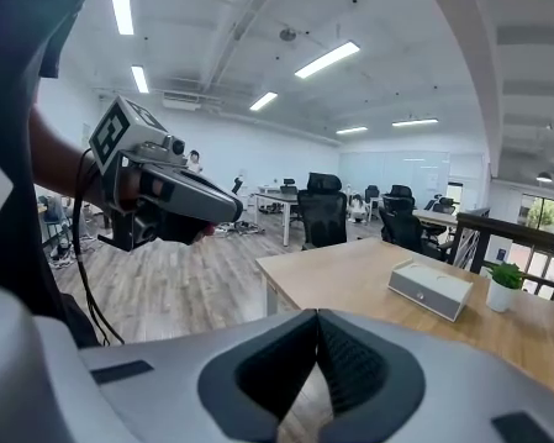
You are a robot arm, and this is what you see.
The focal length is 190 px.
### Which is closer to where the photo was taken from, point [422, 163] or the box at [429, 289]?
the box at [429, 289]

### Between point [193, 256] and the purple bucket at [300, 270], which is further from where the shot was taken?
no purple bucket visible

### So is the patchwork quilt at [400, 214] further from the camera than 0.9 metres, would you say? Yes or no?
not in view

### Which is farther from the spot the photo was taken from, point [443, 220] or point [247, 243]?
point [247, 243]

